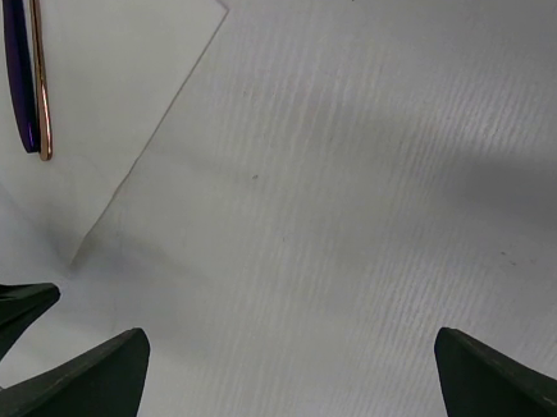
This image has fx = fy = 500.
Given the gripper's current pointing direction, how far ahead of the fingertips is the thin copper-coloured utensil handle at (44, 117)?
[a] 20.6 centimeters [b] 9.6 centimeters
[a] 20.6 centimeters
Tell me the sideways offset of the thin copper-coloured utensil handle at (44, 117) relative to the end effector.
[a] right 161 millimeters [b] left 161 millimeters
[b] left 161 millimeters
